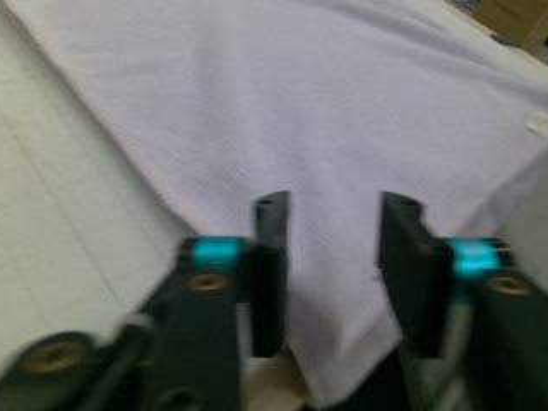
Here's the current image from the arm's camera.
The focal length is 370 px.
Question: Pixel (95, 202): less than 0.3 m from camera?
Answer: yes

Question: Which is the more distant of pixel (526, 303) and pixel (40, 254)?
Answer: pixel (40, 254)

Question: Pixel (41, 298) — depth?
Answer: 0.122 m

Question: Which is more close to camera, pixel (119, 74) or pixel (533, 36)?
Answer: pixel (119, 74)

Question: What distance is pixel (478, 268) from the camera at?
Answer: 0.071 m

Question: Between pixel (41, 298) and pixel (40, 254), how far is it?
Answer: 0.017 m

